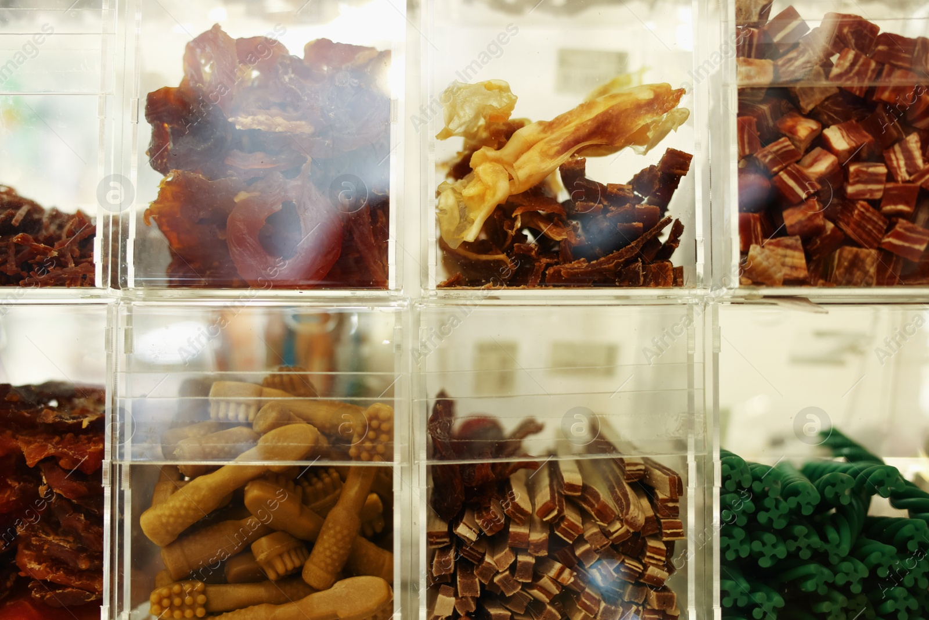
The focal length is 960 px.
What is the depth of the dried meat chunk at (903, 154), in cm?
66.3
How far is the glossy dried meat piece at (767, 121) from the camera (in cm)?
67.1
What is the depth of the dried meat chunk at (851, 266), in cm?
66.0
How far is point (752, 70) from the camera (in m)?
0.67
